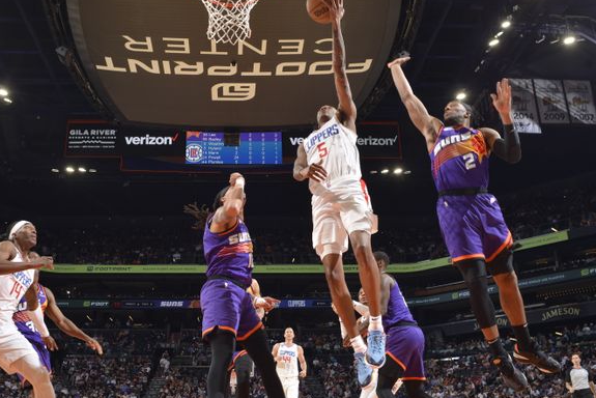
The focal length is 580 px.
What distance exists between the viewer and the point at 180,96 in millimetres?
11730

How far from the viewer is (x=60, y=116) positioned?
74.0 feet

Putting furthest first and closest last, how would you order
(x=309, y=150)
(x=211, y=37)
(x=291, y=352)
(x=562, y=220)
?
(x=562, y=220) > (x=291, y=352) > (x=211, y=37) > (x=309, y=150)

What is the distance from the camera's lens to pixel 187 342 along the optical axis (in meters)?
30.3

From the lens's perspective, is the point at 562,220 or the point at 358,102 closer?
the point at 358,102

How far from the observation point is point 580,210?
3021 centimetres

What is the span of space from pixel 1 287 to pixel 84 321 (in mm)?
30730

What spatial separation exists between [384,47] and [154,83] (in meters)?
4.48

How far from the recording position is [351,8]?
10.2 m

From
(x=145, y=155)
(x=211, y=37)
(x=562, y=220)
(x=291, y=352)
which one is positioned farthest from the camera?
(x=562, y=220)

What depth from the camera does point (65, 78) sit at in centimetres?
2133

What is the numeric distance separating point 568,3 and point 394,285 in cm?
1433

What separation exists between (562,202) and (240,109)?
24774mm

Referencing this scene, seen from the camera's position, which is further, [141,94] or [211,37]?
[141,94]

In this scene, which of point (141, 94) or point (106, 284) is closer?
point (141, 94)

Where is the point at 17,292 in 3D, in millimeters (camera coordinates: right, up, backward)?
(-2535, -847, -5096)

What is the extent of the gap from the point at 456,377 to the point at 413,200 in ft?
33.5

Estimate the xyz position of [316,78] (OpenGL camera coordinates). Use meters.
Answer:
(0.36, 2.40, -11.53)

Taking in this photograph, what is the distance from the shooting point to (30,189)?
2967 centimetres

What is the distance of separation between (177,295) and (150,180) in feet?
32.7

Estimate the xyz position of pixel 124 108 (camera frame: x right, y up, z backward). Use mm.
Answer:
(-3614, 1894, -11904)

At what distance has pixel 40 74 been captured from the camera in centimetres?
2187

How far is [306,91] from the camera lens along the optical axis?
11.9m
